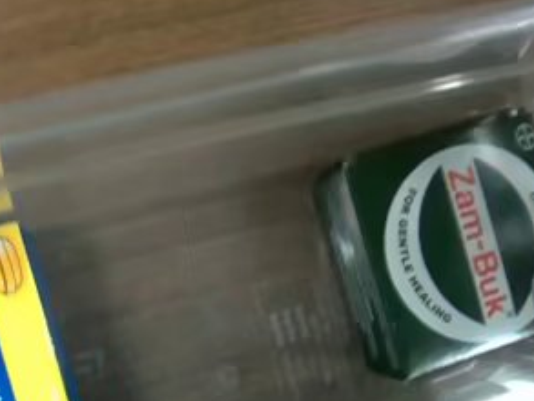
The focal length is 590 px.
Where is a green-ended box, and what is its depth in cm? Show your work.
Pixel: (440, 212)
Endpoints: (418, 137), (486, 350)
Span in the image = √((486 − 418)² + (350 − 137)²) = 224 px
Physical span ≈ 6.1 cm
Depth = focal length × physical span / span in the image = 590 × 6.1 / 224 = 16.1 cm
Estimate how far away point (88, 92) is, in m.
0.177
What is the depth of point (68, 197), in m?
0.175
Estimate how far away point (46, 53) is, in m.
0.176
